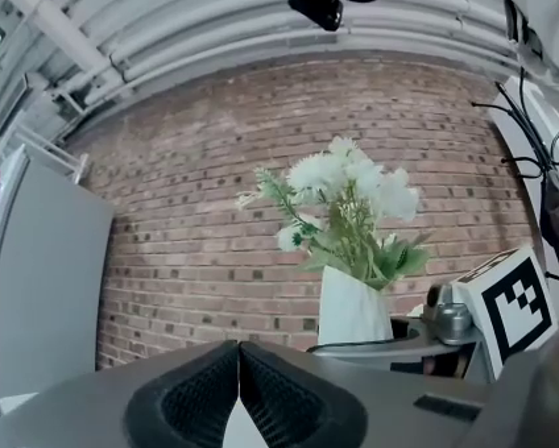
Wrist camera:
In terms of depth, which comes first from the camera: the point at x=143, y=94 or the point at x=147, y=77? The point at x=147, y=77
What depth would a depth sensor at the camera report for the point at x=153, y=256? 76 centimetres
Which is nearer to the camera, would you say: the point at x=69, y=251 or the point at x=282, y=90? The point at x=69, y=251
